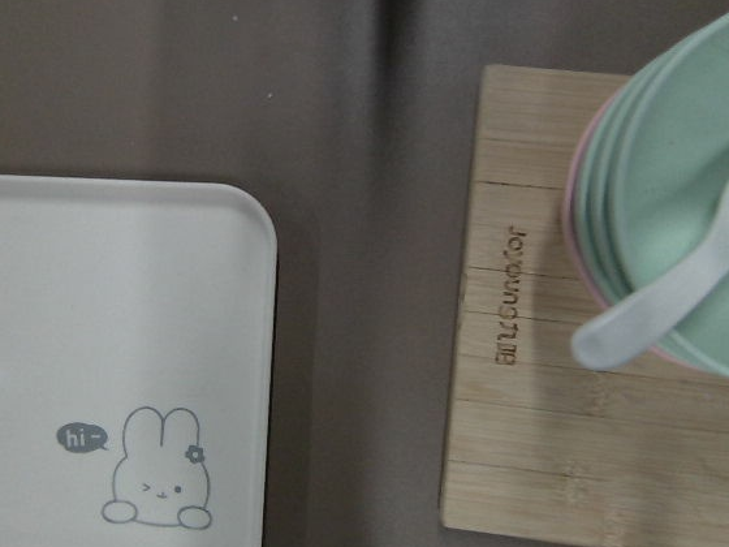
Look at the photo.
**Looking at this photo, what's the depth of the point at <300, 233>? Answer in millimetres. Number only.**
324

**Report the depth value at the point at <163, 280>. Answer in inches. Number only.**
12.8

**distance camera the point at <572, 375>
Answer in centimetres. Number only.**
30.4

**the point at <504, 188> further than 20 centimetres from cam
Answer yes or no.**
yes

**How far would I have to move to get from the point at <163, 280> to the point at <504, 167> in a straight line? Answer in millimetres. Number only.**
191

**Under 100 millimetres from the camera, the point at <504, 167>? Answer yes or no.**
no

